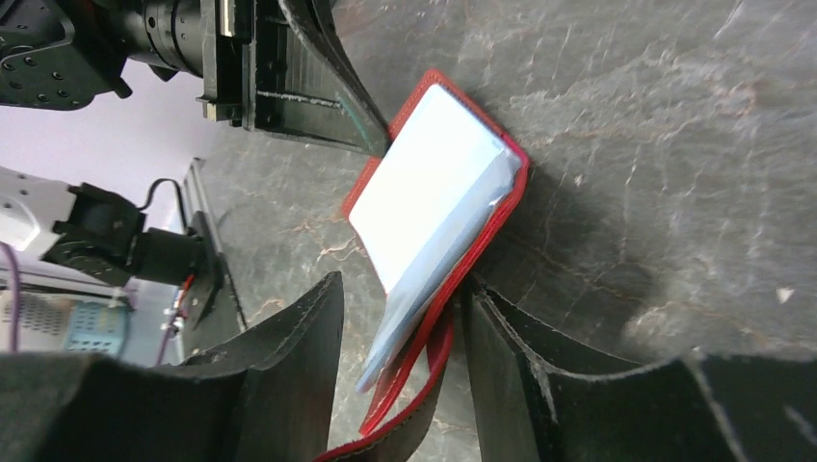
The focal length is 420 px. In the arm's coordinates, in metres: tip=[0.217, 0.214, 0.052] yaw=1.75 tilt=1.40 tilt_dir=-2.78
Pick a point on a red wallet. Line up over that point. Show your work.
Red wallet: at (427, 334)
Spot straight below the gripper: (425, 286)
Offset right in the picture ≈ -0.003 m
Offset up in the picture ≈ -0.017 m
Picture right, in the arm's axes = (cos(yaw), sin(yaw)) = (cos(1.75), sin(1.75)) = (-0.178, 0.984)
Picture up, in the arm's axes = (-sin(yaw), cos(yaw)) = (-0.984, -0.178)
Move = offset right × picture right + offset up × picture up = -0.003 × (-0.178, 0.984) + (-0.017) × (-0.984, -0.178) = (0.017, 0.000) m
Target = tip + move = (0.217, 0.214) + (0.017, 0.000) = (0.234, 0.214) m
Distance to move = √(0.017² + 0.000²) = 0.017 m
Lined up before the move (within 0.02 m)? 0.017 < 0.02, so yes
